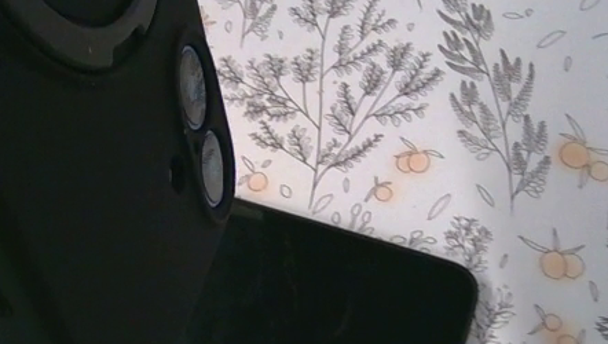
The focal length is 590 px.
Input: Work out how far the point at <384, 68> is from the camera's viewpoint. [cm]
Output: 28.5
Input: Work out how far the point at <479, 176> is from the camera's viewpoint. [cm]
Output: 26.1
Input: Work out how far the point at <198, 136> is from the camera's viewpoint. [cm]
Output: 11.6
Input: Work out how far the point at <422, 32> is from the camera's viewpoint. [cm]
Output: 29.0
Input: Work out how far the point at <61, 81> is from the camera's viewpoint. [cm]
Output: 6.9
Input: Work out how far the point at <237, 274> is from the camera's viewpoint. [cm]
Output: 24.7
Input: So how far away from us is the point at <30, 330> in this picture (cm)?
Output: 6.3
